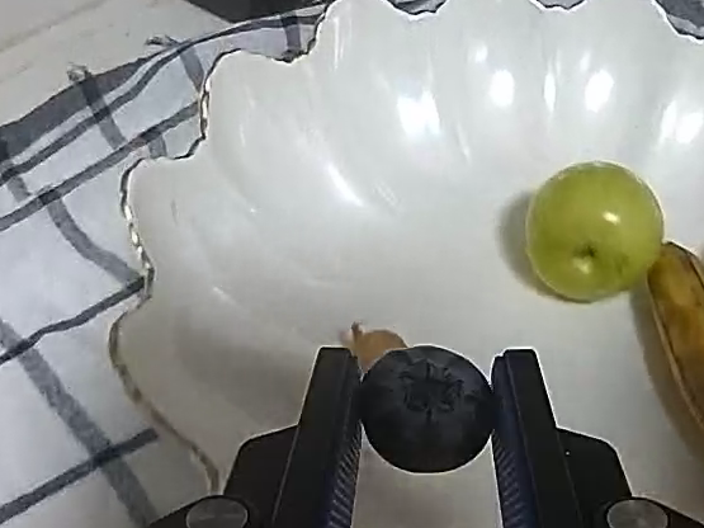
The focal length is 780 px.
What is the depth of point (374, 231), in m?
0.297
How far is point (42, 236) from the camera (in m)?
0.294
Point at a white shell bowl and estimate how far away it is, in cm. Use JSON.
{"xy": [359, 179], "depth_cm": 30.3}
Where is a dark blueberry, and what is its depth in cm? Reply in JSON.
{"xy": [423, 402], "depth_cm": 11.4}
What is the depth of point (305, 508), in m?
0.081
